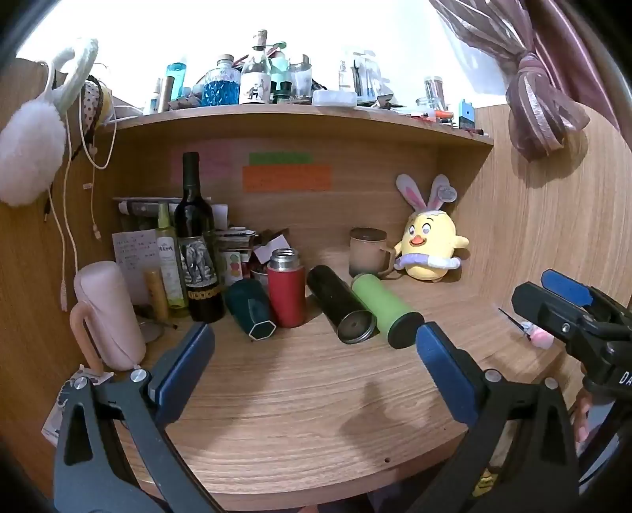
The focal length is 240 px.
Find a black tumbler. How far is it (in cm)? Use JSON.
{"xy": [352, 321], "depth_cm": 35.4}
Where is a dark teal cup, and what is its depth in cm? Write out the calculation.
Position in the image: (247, 300)
Edges: (236, 281), (266, 338)
Apparent size = √((266 - 236)² + (338 - 281)²) = 64 px
Real size ≈ 10.6 cm
Distance from the camera = focal length · real size / apparent size = 240 · 10.6 / 64 = 39.8 cm
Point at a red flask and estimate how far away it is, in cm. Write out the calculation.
Position in the image: (286, 273)
Edges: (285, 248), (287, 327)
Apparent size = √((287 - 285)² + (327 - 248)²) = 79 px
Real size ≈ 13.3 cm
Distance from the camera = focal length · real size / apparent size = 240 · 13.3 / 79 = 40.4 cm
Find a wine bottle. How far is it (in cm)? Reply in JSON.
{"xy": [194, 214], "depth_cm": 34.9}
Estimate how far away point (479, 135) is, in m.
0.375
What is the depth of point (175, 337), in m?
0.351
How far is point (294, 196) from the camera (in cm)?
56.0
